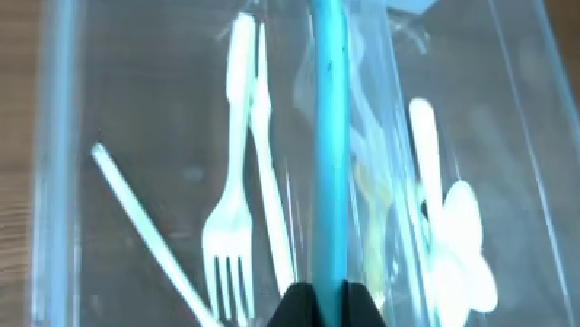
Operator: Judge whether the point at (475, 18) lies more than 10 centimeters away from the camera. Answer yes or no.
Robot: Yes.
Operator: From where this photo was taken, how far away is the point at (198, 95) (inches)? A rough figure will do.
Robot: Close to 11 inches.
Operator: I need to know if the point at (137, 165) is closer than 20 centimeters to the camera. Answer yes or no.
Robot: No.
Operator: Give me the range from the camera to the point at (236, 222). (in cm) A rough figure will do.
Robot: The camera is 27 centimeters from the point at (236, 222).
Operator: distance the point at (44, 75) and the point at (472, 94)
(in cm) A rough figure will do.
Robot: I get 30 centimeters.
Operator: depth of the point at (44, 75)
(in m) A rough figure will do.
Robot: Roughly 0.25 meters from the viewpoint.
